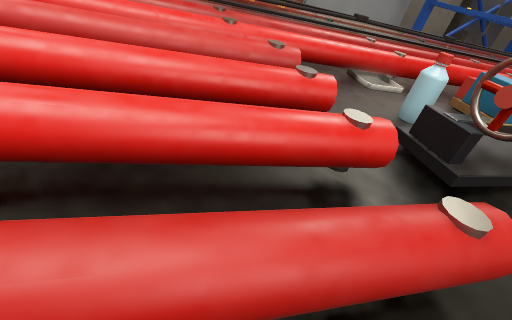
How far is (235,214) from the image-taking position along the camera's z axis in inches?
6.59

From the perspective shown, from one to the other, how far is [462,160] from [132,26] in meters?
0.559

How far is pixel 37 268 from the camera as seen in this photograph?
0.384 feet

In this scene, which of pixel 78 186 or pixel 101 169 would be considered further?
pixel 101 169

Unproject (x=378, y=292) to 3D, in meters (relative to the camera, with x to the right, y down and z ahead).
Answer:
(0.077, 0.083, 0.176)

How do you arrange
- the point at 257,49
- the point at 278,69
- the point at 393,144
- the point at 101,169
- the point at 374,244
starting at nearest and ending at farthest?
the point at 374,244 → the point at 101,169 → the point at 393,144 → the point at 278,69 → the point at 257,49

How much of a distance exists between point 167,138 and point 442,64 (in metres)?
0.582

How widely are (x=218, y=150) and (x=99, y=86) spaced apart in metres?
0.201

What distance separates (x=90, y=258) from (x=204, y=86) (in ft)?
0.976

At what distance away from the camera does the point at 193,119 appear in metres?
0.255

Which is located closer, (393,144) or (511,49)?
(393,144)

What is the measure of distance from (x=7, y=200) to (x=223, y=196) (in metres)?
0.191

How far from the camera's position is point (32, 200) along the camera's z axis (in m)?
0.249

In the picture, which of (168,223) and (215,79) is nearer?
(168,223)

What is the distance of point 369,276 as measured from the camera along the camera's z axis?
0.168 m

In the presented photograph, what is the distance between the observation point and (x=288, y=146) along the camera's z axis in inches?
11.37

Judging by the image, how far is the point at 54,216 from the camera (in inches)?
9.50

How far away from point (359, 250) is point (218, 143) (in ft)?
0.504

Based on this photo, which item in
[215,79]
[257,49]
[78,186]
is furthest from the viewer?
[257,49]

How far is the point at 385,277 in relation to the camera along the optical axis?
0.172 m

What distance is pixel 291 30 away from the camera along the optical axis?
833mm

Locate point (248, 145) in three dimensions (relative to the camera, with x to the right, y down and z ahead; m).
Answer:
(-0.007, -0.014, 0.275)

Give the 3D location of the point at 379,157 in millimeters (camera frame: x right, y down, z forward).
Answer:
(146, -3, 332)
